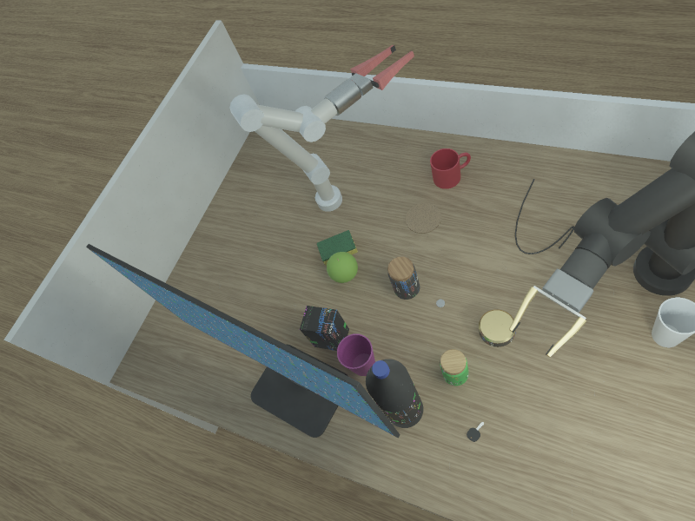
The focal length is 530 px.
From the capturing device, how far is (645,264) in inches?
48.34

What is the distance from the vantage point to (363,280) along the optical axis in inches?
56.07

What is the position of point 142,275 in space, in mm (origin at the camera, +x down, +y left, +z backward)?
(27, 364, -940)

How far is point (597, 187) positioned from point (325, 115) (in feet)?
2.429

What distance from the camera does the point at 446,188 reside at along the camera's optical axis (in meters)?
1.503

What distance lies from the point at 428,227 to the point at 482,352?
37.9 cm

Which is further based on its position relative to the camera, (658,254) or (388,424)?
(658,254)

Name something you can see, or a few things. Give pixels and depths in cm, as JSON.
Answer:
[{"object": "mug", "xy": [446, 162], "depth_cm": 151.9}, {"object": "jar", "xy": [454, 367], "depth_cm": 115.6}, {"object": "sponge", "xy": [336, 246], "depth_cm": 146.4}, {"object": "monitor", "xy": [274, 354], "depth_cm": 92.0}]

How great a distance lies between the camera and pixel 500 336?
4.026ft

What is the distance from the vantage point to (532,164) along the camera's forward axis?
147.4cm

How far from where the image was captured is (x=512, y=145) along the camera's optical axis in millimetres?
1521

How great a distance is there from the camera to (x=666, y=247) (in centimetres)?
110.5

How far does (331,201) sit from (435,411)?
2.154 feet

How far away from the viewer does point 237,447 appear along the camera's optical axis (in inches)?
77.65

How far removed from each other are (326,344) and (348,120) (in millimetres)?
781

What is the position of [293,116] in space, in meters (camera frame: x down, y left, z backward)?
(-0.331, 0.125, -1.217)

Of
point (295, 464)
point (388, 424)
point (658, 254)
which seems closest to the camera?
point (388, 424)

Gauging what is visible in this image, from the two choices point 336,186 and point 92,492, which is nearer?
point 336,186
